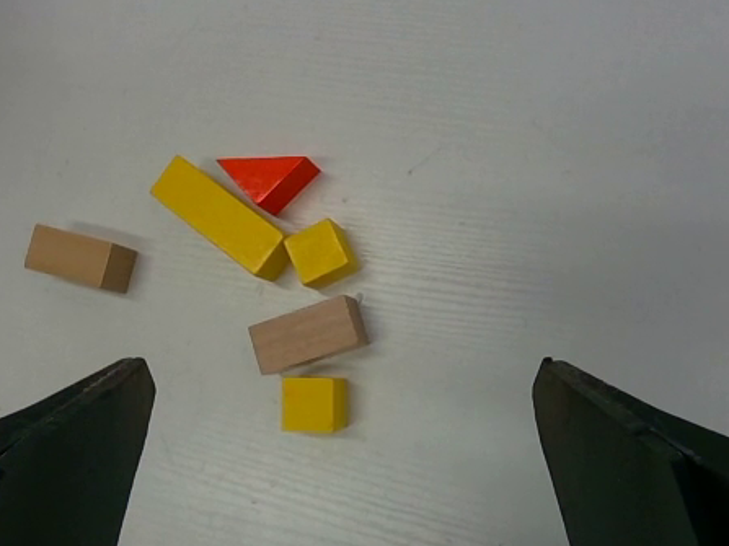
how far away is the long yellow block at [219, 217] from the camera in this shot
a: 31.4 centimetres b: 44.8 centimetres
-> a
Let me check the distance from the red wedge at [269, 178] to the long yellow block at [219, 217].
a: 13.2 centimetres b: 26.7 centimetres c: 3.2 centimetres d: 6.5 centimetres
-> c
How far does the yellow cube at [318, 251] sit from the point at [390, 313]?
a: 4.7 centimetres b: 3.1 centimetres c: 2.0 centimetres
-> a
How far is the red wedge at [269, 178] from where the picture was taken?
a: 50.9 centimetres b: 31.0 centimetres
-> b
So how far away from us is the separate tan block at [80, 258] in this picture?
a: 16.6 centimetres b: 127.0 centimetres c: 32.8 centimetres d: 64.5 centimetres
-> c
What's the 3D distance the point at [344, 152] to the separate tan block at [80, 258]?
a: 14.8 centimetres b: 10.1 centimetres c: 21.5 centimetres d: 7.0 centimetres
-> a
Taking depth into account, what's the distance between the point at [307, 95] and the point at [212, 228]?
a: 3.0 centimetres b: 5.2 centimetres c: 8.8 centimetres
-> c
